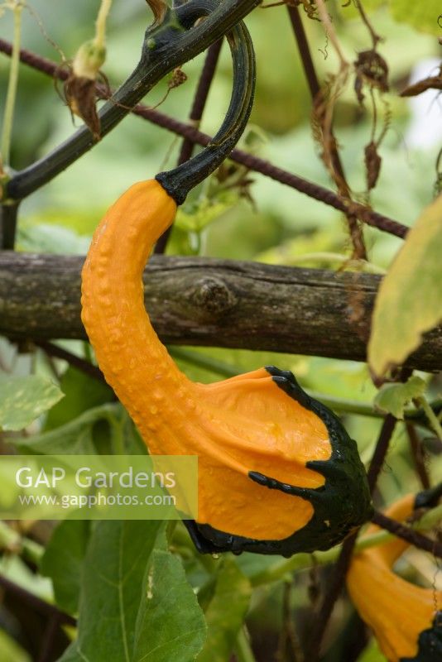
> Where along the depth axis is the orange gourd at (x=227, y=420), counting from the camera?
23.6 inches
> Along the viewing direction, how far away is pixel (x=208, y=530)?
23.8 inches
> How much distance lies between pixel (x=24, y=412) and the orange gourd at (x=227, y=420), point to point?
4.1 inches
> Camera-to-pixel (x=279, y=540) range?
23.9 inches
